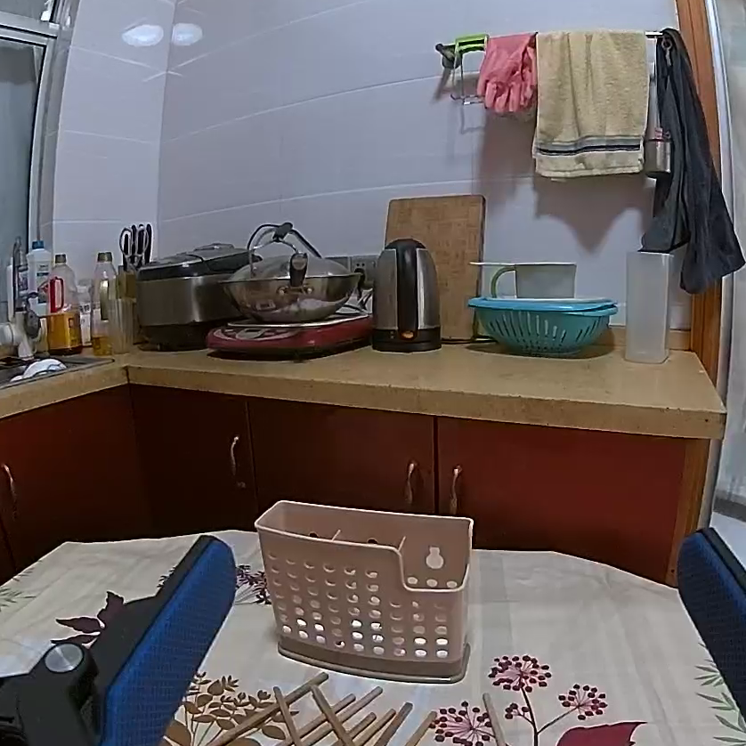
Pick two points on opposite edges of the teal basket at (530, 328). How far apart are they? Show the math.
True size ≈ 24.4 cm
Edges: (481, 325), (603, 330)
Size in pixels = sqrt((603 - 481)^2 + (330 - 325)^2) = 122 px
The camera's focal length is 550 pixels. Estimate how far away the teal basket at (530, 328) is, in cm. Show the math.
Depth = focal length * true size / size in pixels = 550 * 24.4 / 122 = 110.0 cm
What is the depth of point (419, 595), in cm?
42.7
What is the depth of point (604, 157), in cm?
107.7
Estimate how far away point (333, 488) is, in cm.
89.6
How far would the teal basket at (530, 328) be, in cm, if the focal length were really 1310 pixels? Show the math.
Depth = focal length * true size / size in pixels = 1310 * 24.4 / 122 = 262.0 cm
